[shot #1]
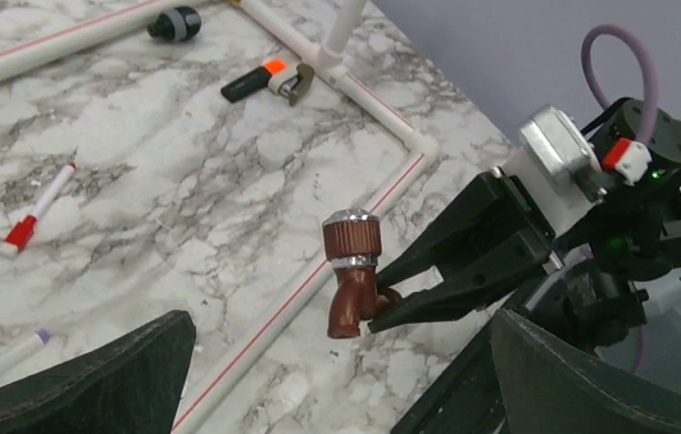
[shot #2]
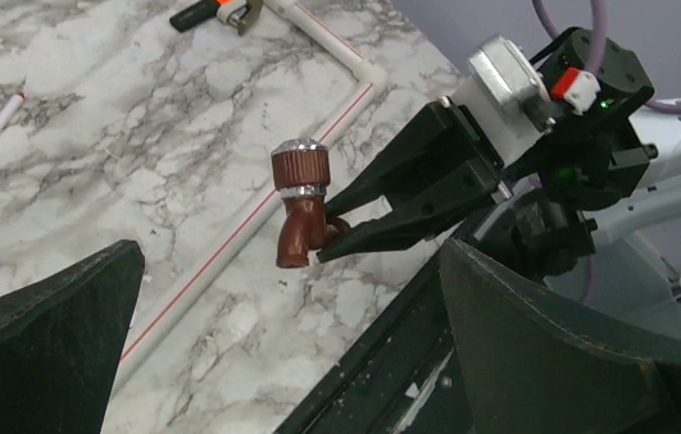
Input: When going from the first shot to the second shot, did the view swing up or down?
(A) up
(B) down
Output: B
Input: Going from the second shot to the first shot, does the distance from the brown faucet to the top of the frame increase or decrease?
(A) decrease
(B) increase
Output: B
